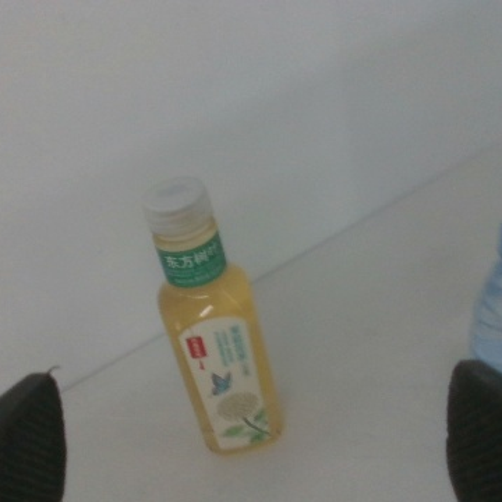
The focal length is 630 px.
Which way is the bottle at (x=205, y=301), left or right of the gripper jaws? Use a full sentence.
Horizontally, the bottle at (x=205, y=301) is offset from the gripper to the left.
How much further along its pointing direction must the tool tip go to reach the level of the bottle at (x=205, y=301)? Use a full sentence.
Moving straight along its axis, the tool tip reaches the level of the bottle at (x=205, y=301) after 243 mm.
